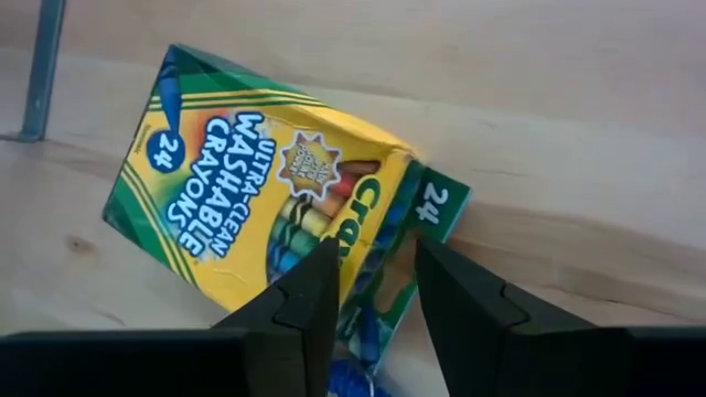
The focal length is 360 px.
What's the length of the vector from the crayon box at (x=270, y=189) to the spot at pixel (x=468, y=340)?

approx 2.8 in

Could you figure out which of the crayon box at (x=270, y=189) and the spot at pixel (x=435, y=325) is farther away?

The crayon box at (x=270, y=189) is deeper.

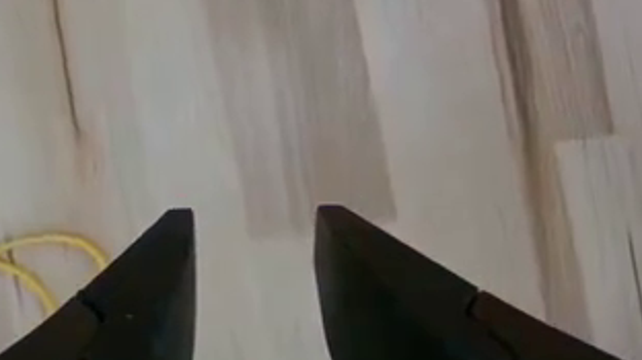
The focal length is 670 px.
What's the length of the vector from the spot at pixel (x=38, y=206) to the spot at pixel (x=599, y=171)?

approx 6.7 in

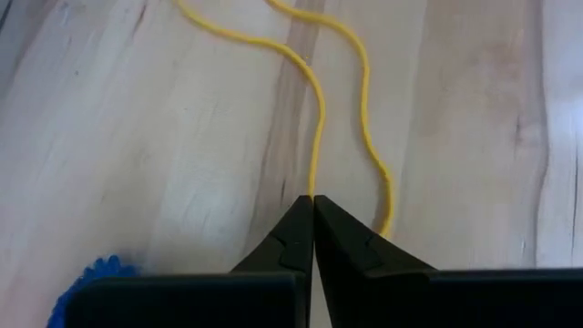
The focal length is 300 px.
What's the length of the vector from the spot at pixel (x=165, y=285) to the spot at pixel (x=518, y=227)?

approx 5.3 in

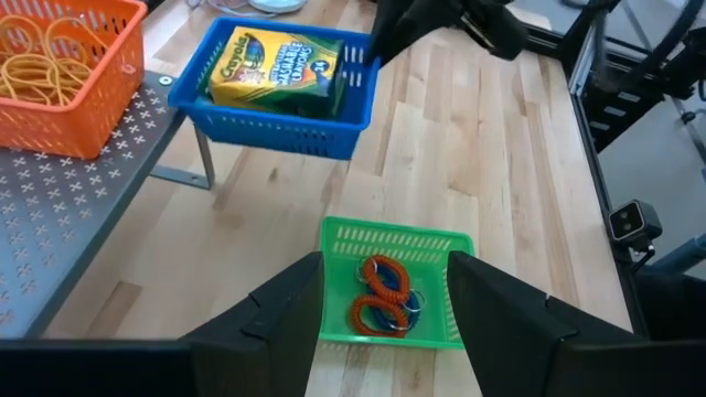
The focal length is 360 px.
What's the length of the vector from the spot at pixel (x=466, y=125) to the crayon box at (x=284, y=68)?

approx 13.7 in

